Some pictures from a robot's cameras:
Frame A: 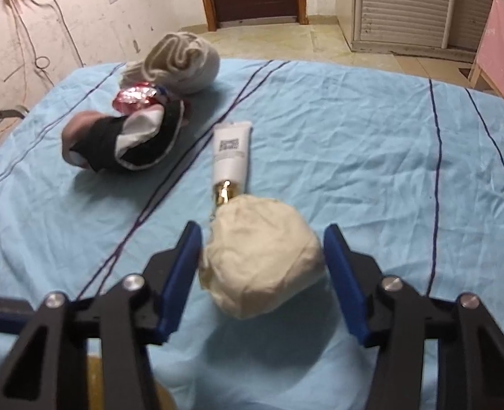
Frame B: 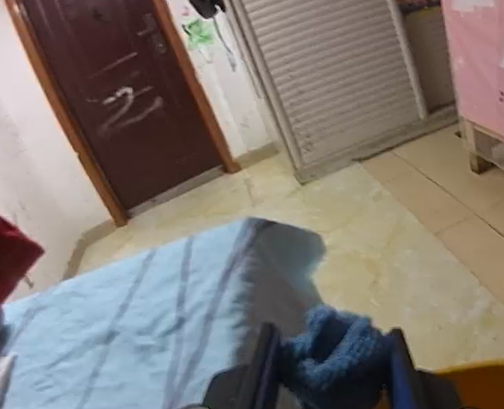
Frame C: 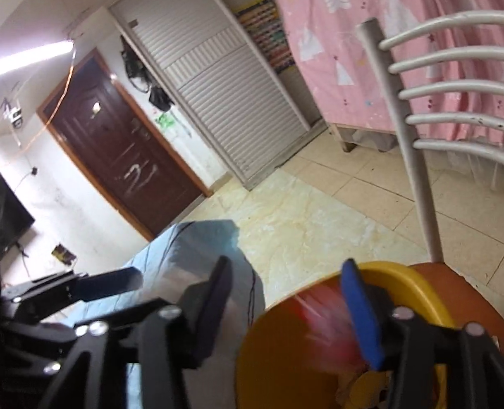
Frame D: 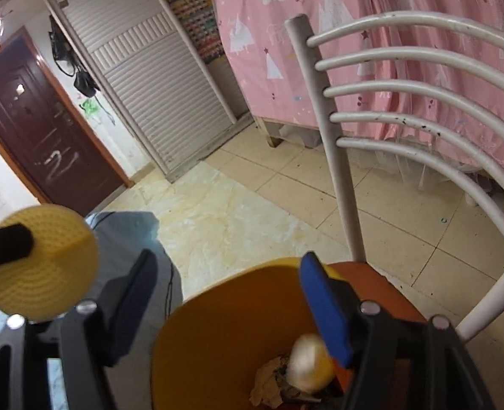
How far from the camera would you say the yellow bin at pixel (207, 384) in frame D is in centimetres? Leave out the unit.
29.3
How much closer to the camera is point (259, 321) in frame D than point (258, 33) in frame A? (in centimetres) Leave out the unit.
165.6
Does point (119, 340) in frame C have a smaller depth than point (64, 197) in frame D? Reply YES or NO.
YES
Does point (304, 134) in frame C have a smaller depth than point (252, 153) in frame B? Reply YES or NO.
YES
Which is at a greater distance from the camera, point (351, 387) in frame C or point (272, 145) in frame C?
point (272, 145) in frame C
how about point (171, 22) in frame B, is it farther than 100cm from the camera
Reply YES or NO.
YES
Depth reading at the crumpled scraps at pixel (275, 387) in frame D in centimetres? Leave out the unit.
34.7
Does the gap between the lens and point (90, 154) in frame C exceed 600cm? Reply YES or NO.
NO
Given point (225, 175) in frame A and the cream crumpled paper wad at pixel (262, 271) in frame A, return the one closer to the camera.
cream crumpled paper wad at pixel (262, 271) in frame A
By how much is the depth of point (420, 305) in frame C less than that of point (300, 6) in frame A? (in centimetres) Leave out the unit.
171.8
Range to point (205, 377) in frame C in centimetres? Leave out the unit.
20.5
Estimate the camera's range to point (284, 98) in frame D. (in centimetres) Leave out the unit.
129.3
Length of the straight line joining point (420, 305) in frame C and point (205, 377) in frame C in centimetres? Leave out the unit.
21.7
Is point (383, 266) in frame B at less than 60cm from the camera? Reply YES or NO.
NO
